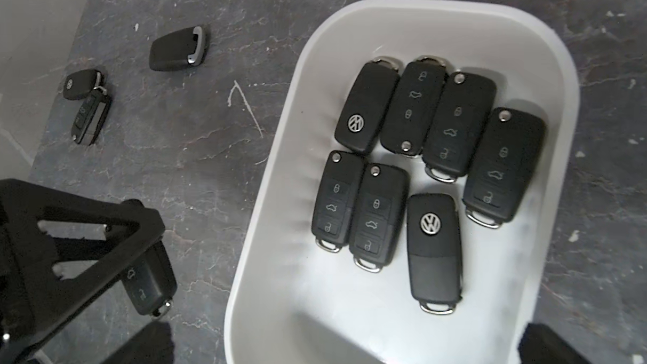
From the wrist camera's view, if the gripper slides left, is it moving away from or toward the white scratch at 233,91?
Toward.
If a detector's box for the white scratch landed squarely on the silver-trimmed car key at 510,144, is the box displaced to the left or right of where it belongs?
Right.
Assuming the white scratch and the silver-trimmed car key at 510,144 were identical in real size, which would cover fewer pixels, the white scratch or the silver-trimmed car key at 510,144?
The white scratch.
From the camera's view, to sweep the silver-trimmed car key at 510,144 away from the gripper, do you sweep to the right?
Yes.
